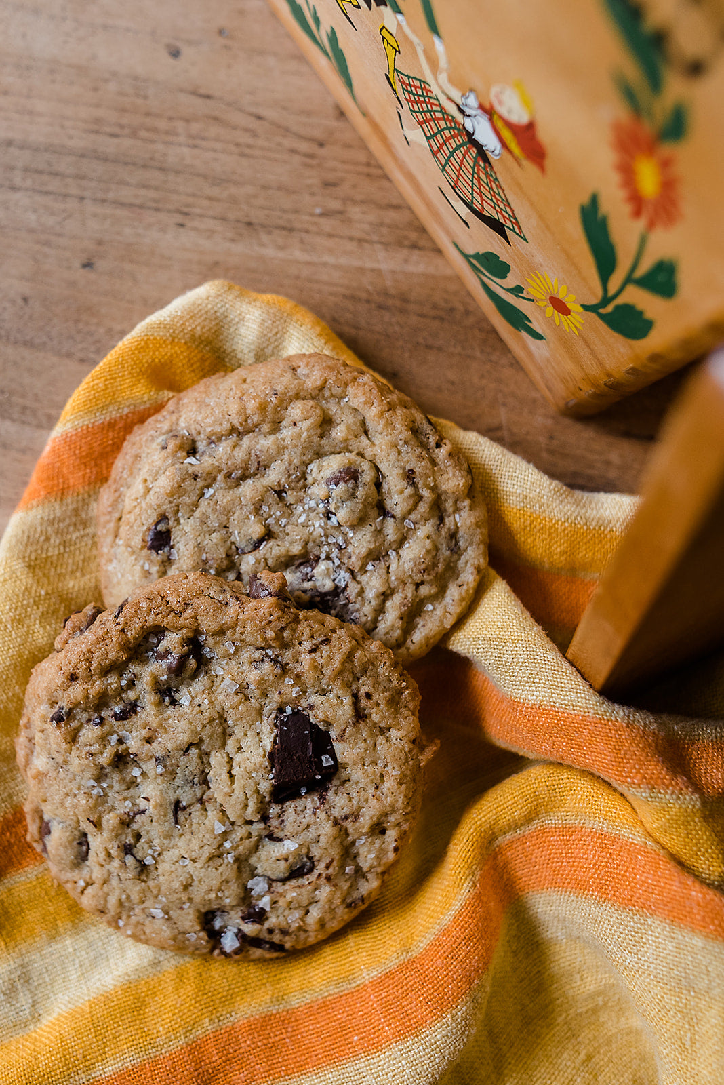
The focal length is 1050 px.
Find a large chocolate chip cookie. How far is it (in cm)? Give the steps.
Location: (219, 765)
Edge pixels: (21, 726), (417, 807)
Size in pixels = √((417 − 21)² + (807 − 726)²) = 404 px
Physical size ≈ 9.2 cm
Depth = focal length × physical size / size in pixels = 1050 × 9.2 / 404 = 23.9 cm
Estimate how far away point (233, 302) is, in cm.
27.9
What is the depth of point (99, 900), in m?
0.25
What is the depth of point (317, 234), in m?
0.30
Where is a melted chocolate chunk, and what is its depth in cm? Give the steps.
Location: (300, 757)
Edge pixels: (297, 797), (304, 712)
Size in pixels = √((304 − 297)² + (797 − 712)²) = 85 px
Physical size ≈ 1.9 cm
Depth = focal length × physical size / size in pixels = 1050 × 1.9 / 85 = 23.5 cm
